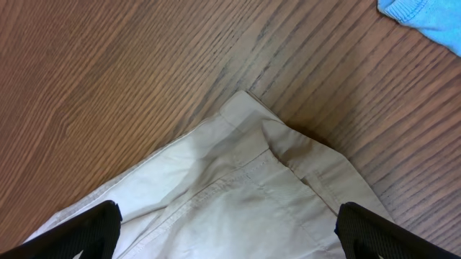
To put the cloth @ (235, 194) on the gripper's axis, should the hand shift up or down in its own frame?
down
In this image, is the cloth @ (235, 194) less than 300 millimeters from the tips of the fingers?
yes
